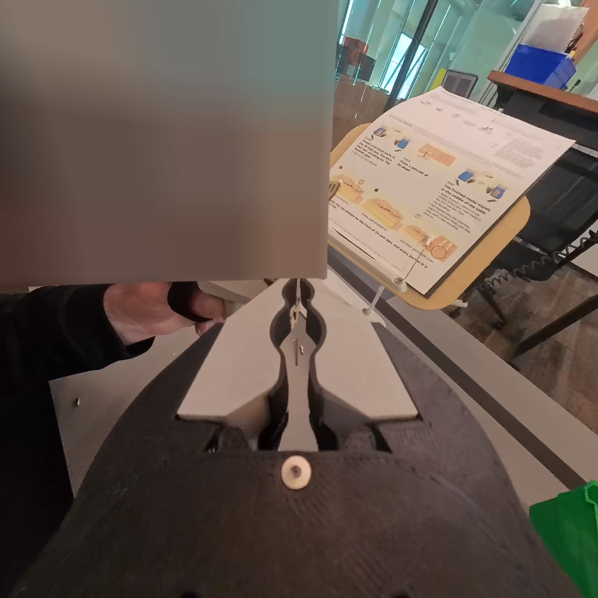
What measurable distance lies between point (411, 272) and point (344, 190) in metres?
0.197

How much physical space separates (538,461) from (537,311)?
2525 mm

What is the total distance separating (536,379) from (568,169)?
4.392 ft

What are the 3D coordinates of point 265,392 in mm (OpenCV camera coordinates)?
(-9, 26, 69)

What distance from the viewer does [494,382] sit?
0.541 meters

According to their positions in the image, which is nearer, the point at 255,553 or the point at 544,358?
the point at 255,553

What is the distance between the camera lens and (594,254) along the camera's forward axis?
123.01 inches

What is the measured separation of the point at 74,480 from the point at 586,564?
1.800 feet

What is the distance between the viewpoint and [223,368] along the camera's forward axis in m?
0.076

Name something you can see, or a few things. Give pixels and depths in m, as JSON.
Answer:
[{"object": "tilted wooden stand", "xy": [490, 256], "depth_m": 0.372}, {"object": "booklet", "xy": [437, 194], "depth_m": 0.411}]

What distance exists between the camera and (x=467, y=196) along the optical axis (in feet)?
1.301

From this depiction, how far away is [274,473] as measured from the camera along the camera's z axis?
0.049 m

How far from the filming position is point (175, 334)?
417mm

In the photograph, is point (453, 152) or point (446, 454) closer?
point (446, 454)

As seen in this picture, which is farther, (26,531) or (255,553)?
(26,531)

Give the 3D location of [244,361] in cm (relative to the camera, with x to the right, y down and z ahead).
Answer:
(-1.7, 1.9, 7.8)

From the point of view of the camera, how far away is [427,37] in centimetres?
331.4

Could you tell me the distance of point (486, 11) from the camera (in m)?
3.107
